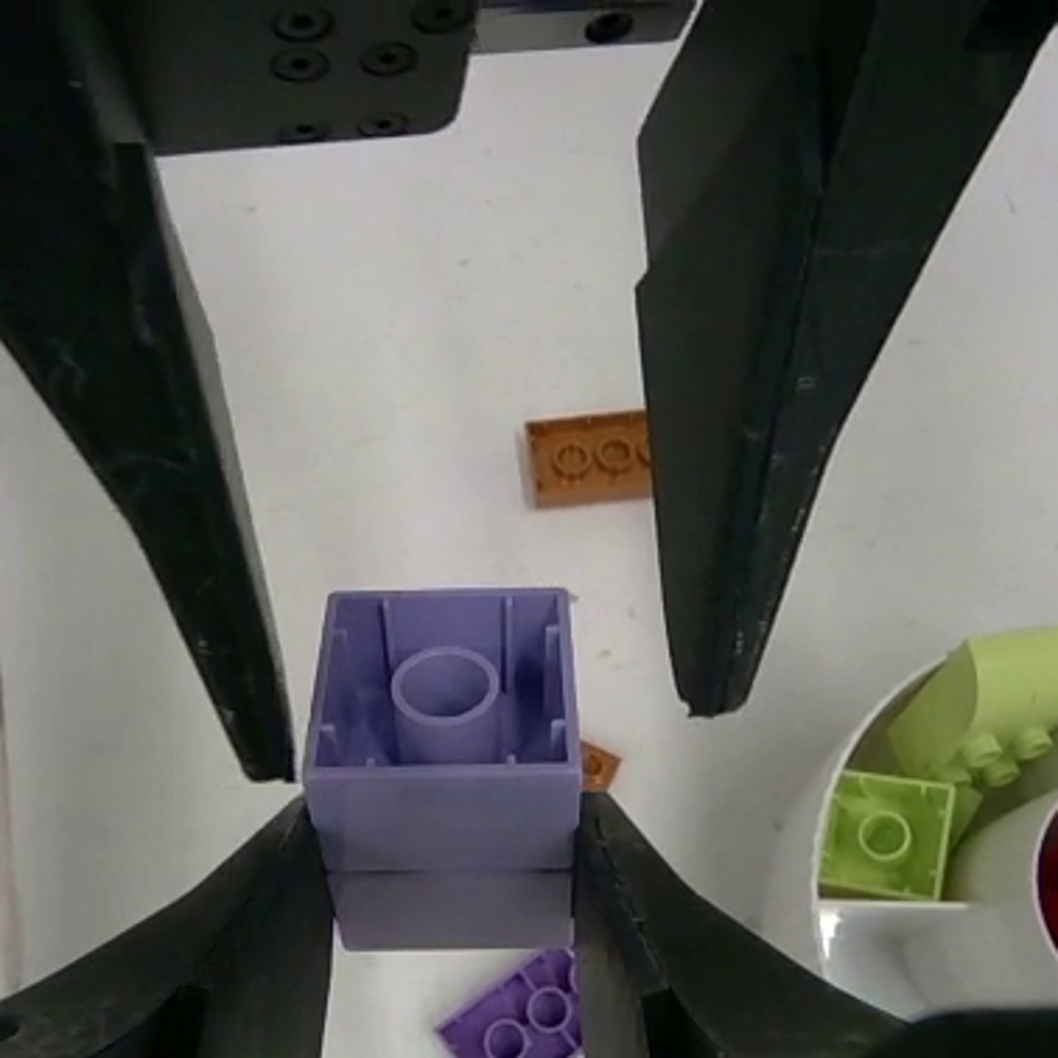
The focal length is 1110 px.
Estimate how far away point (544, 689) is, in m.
0.147
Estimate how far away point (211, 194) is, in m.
0.464
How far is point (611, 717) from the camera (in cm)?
38.4
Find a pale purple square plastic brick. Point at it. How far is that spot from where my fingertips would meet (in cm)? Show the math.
Where the fingertips would meet: at (456, 823), depth ≈ 14.9 cm
Pale purple square plastic brick: at (443, 762), depth ≈ 13.7 cm
Forward = object depth - fingertip depth = 13.7 - 14.9 = -1.2 cm
Right of the fingertips ≈ -0.1 cm
Down from the fingertips ≈ -0.9 cm
Total distance = √(forward² + right² + down²) = √((-1.2)² + (-0.1)² + (-0.9)²) = 1.5 cm
